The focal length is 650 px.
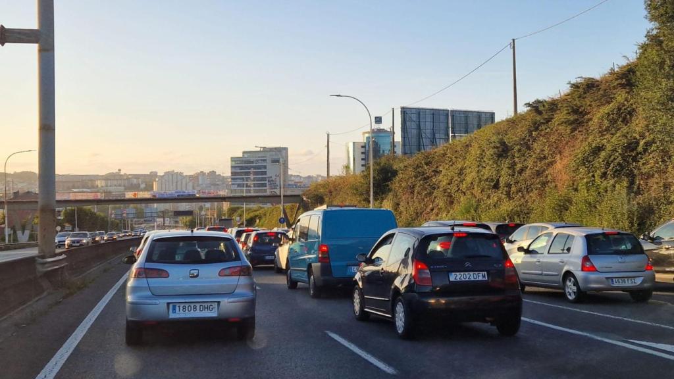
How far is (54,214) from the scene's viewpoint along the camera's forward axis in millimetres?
16859

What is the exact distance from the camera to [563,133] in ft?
99.7

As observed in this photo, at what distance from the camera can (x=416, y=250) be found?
907 centimetres

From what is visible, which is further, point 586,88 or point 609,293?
point 586,88

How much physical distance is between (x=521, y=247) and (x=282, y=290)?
633 centimetres

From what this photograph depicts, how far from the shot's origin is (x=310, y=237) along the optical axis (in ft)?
52.0

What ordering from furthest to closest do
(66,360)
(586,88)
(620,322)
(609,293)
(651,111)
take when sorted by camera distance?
(586,88), (651,111), (609,293), (620,322), (66,360)

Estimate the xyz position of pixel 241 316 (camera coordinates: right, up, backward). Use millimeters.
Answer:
(-1333, -1785, -9039)

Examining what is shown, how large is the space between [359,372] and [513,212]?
26.0 metres

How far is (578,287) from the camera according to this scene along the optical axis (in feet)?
43.3

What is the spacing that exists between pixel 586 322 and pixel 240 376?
6.27 meters

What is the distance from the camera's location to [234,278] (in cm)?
912

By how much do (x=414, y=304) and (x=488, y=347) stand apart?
3.63ft

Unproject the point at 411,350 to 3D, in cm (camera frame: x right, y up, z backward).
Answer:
(96, -209, -838)

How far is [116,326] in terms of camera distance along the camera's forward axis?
432 inches

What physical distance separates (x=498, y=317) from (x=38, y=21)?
13.8m

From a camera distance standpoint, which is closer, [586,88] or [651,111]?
[651,111]

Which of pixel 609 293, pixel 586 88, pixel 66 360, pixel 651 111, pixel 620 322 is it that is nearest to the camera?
pixel 66 360

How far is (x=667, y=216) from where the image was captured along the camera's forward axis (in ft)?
71.0

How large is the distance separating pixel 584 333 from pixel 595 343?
0.85 metres

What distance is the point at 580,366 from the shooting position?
7.18m

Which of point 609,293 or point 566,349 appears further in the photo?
point 609,293

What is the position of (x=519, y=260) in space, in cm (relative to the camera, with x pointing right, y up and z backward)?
(447, -173, -1579)
